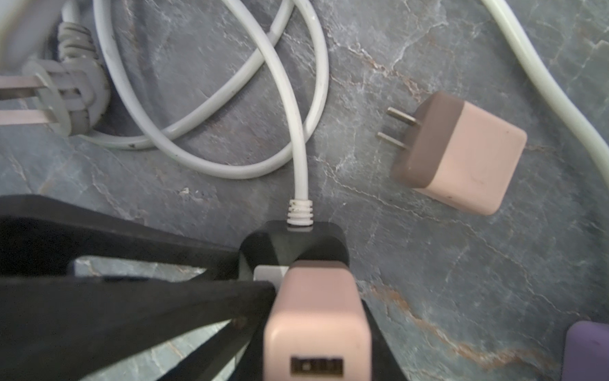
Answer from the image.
Input: Which one's further back, the loose pink plug located at (460,155) or the surface at (456,87)? Format: JSON
Output: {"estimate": "surface at (456,87)"}
Input: Identify the one closer to the camera: the surface at (71,140) or the surface at (357,299). Format: JSON
Output: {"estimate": "surface at (357,299)"}
Input: Tell me how far into the scene the surface at (310,238) sits, measured from the camera. In meters, please. Round it. Format: JSON
Output: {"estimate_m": 0.10}
Input: What's the distance from my viewpoint to the surface at (429,22)? In meters, please. Round it. Format: JSON
Output: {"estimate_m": 0.13}
Input: What's the depth to the surface at (344,87)? In meters, please. Round it. Format: JSON
Output: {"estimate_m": 0.13}
Input: The surface at (429,22) and the loose pink plug located at (460,155): distance? In meters, please. Round it. Format: JSON
Output: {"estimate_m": 0.08}
